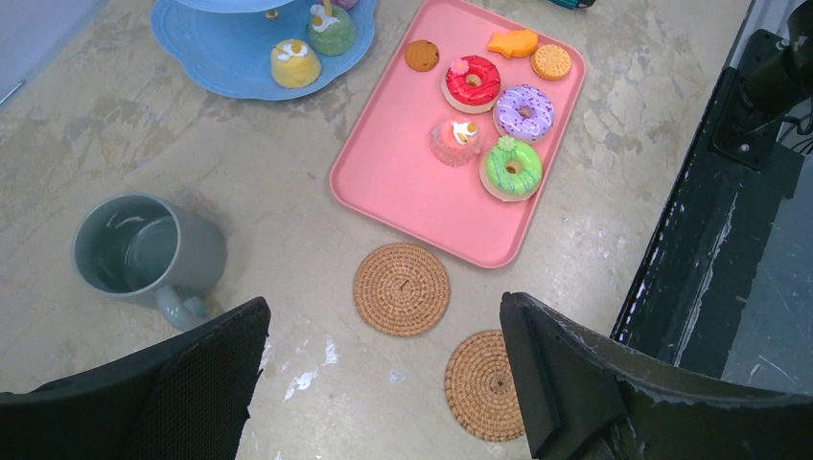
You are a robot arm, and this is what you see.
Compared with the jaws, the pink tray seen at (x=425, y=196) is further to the right in the image.
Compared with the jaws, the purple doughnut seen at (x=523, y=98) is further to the right in the image.
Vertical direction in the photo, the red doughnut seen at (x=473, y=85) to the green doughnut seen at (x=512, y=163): down.
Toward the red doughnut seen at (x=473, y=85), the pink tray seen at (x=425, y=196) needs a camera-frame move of 5cm to the right, 13cm up and 1cm forward.
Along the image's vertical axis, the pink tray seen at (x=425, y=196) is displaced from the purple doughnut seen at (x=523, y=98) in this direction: down.
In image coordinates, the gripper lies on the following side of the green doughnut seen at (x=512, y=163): left.
